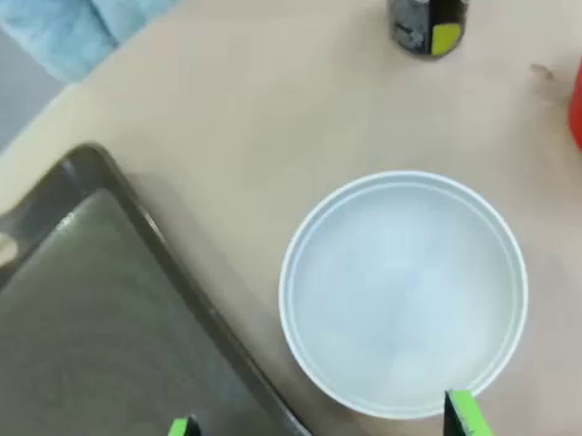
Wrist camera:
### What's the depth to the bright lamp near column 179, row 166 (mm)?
Not found

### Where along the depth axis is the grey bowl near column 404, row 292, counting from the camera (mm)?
234 mm

